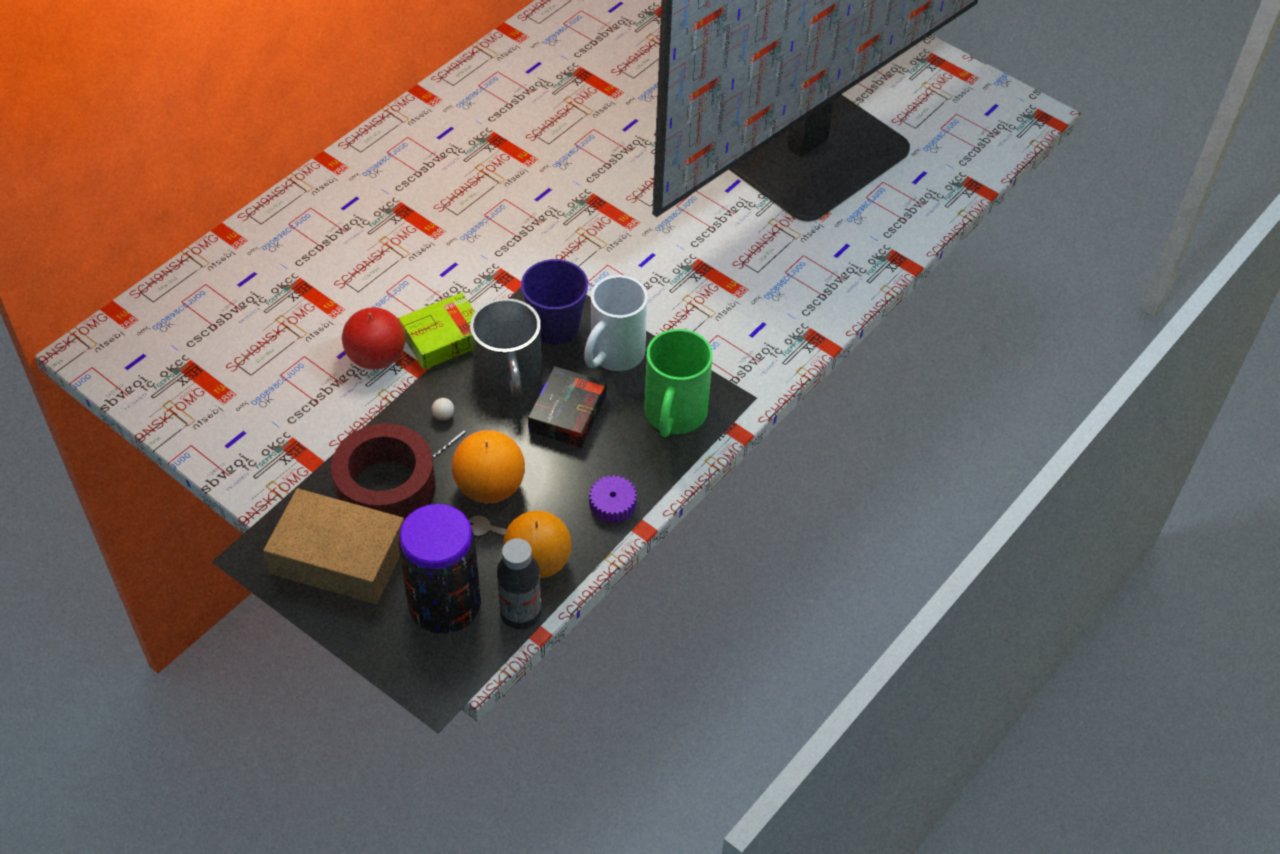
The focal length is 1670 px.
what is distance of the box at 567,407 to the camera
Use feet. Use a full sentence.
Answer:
Measured from the camera, the box at 567,407 is 6.4ft away.
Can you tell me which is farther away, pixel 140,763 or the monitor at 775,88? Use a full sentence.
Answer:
As for pixel 140,763 and the monitor at 775,88, the farther away is pixel 140,763.
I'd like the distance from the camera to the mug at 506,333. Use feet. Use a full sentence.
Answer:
From where the picture was taken, the mug at 506,333 is about 6.7ft away.
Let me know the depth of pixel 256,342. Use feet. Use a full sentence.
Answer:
Looking through the camera, pixel 256,342 is about 6.7ft away.
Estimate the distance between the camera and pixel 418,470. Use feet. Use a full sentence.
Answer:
The scene depth at pixel 418,470 is 6.2ft.
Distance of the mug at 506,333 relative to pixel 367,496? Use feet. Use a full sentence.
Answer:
The mug at 506,333 lies at a distance from pixel 367,496 of about 1.0ft.
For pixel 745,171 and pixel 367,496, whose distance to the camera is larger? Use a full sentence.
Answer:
In this photo, of pixel 745,171 and pixel 367,496, the more distant one is pixel 745,171.
